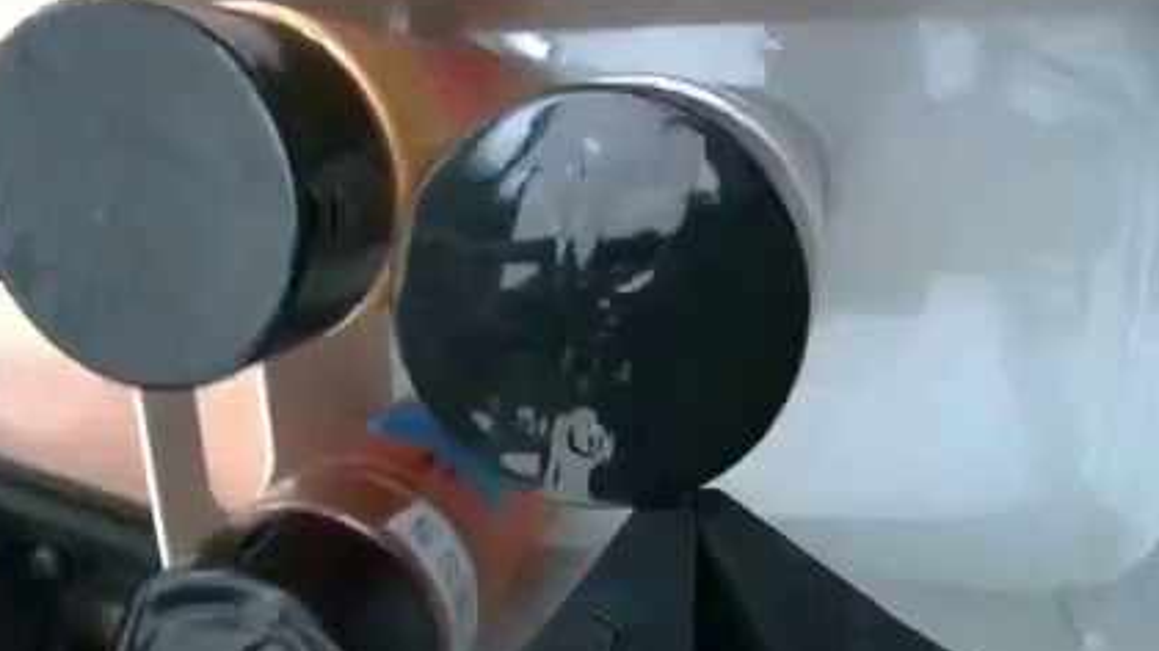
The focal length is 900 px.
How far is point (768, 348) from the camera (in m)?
0.090
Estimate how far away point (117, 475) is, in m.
0.257
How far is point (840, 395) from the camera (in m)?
0.202
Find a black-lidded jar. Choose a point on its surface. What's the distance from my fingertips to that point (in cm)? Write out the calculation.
Where the fingertips would meet: pixel (677, 534), depth ≈ 11.0 cm
Black-lidded jar: pixel (602, 291), depth ≈ 9.2 cm
Ahead = object depth − fingertip depth = 9.2 − 11.0 = -1.8 cm
Right of the fingertips ≈ -0.9 cm
Down from the fingertips ≈ -2.8 cm
Total distance = √(ahead² + right² + down²) = √((-1.8)² + (-0.9)² + (-2.8)²) = 3.4 cm
